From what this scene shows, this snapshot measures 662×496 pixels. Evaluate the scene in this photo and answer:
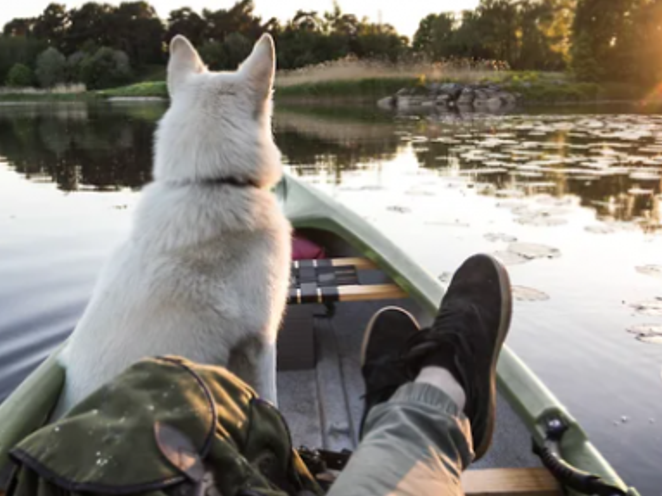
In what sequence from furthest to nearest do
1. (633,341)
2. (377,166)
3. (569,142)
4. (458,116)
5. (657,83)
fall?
(657,83)
(458,116)
(569,142)
(377,166)
(633,341)

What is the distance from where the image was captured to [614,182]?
36.6 feet

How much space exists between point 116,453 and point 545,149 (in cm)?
1589

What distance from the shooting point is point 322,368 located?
4.10m

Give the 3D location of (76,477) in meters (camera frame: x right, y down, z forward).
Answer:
(-0.50, 0.46, 1.22)

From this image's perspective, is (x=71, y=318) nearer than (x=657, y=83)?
Yes

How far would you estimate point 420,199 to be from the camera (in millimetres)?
10290

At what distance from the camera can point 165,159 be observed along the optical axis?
289cm

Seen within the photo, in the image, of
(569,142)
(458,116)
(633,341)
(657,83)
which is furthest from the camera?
(657,83)

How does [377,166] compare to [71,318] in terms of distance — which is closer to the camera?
[71,318]

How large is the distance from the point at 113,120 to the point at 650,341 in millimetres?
30377

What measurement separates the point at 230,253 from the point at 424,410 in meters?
1.07

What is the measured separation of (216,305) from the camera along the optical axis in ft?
7.88

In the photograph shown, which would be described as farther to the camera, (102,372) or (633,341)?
(633,341)

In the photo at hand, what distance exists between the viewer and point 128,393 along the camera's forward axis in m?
1.39

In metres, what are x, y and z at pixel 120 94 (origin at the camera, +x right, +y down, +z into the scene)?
(-20.56, -14.93, 62.16)

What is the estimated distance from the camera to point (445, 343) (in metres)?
2.45

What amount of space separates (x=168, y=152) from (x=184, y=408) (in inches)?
68.2

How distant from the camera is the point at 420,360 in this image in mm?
2376

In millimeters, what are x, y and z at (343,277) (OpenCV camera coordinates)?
(78, 214, 4648)

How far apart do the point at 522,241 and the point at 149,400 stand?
674 centimetres

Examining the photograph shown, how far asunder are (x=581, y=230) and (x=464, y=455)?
673cm

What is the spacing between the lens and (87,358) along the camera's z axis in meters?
2.35
